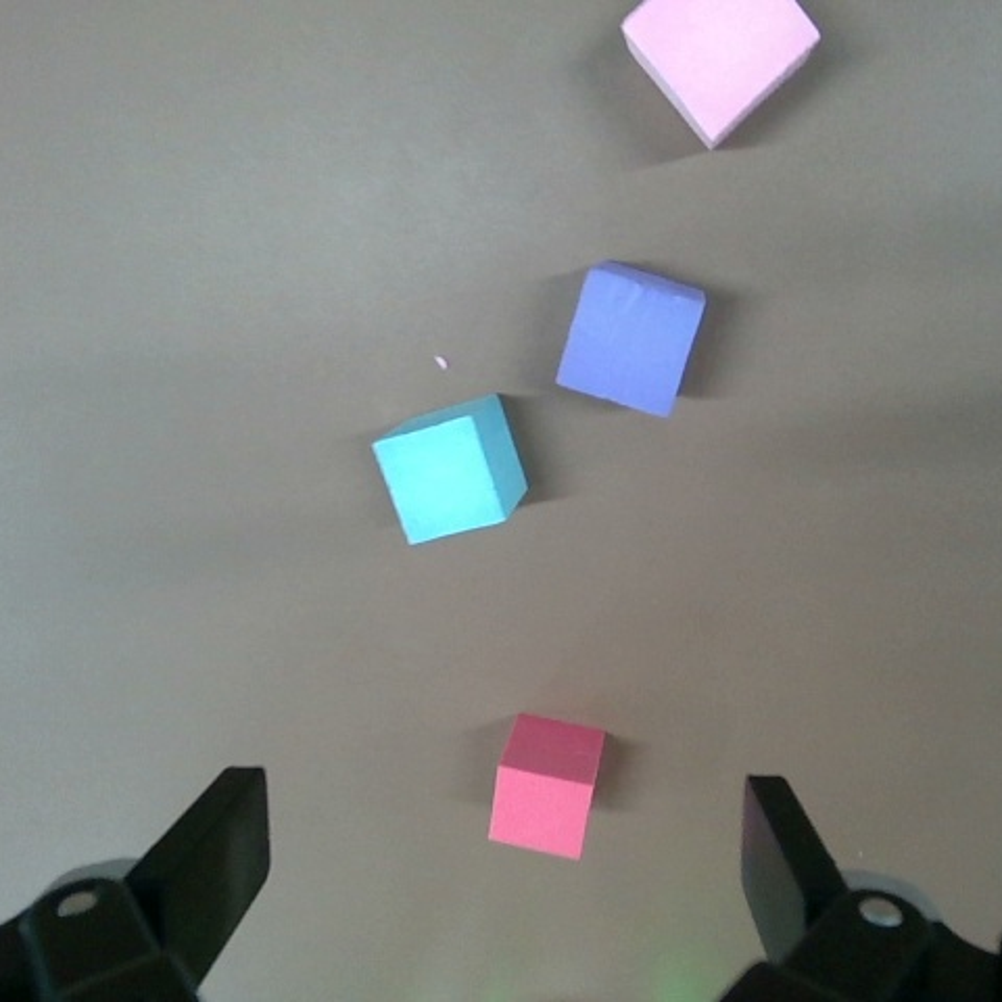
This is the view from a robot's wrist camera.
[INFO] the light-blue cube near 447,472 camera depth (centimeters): 43.7
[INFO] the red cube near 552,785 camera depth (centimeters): 50.0
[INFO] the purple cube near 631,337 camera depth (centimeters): 39.6
